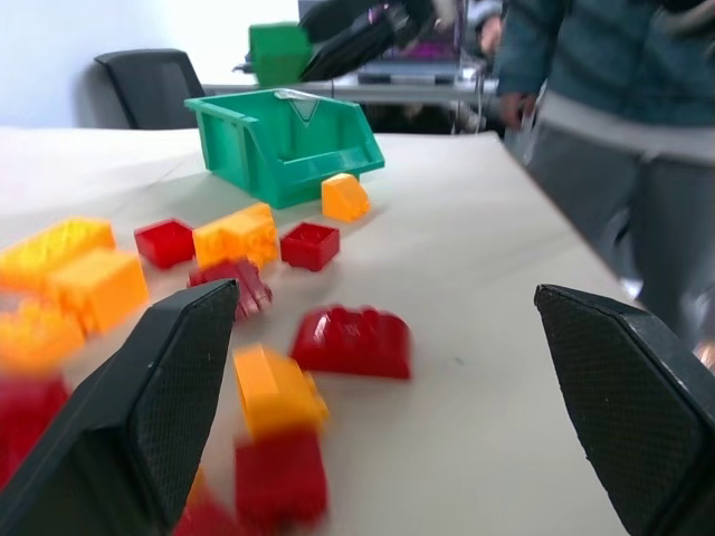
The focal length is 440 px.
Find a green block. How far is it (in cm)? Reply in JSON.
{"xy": [298, 133], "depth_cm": 58.8}
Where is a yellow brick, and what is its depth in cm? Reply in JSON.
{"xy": [282, 401], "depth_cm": 17.6}
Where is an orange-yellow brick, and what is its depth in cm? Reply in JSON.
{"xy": [101, 287], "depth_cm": 25.2}
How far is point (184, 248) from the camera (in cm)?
33.9
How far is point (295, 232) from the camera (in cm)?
33.7
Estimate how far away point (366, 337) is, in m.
0.227
